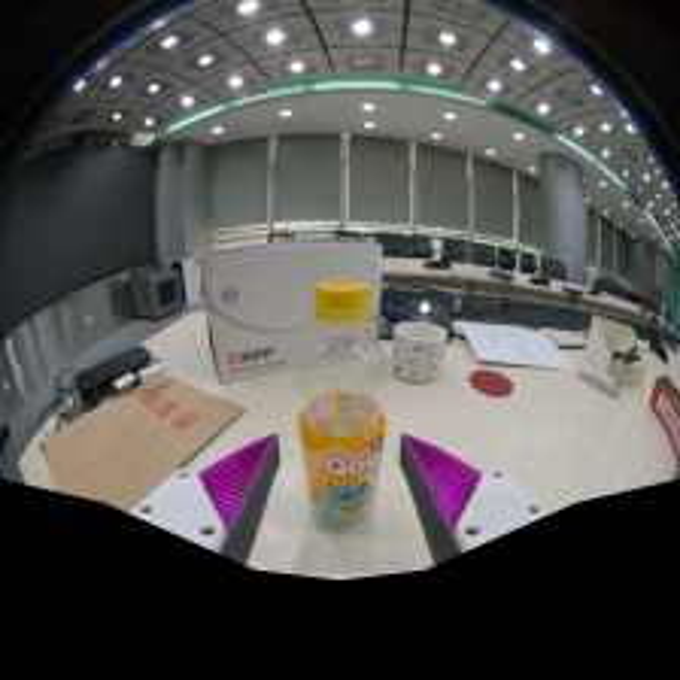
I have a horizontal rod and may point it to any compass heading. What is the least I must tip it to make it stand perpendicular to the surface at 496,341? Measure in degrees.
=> Roughly 87°
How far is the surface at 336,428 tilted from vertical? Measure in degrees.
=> Roughly 1°
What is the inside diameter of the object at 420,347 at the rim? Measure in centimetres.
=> Roughly 8.8 centimetres
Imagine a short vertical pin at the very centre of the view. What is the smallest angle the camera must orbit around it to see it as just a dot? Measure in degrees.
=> Roughly 67°
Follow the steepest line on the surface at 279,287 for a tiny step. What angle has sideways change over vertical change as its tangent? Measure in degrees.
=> Roughly 1°
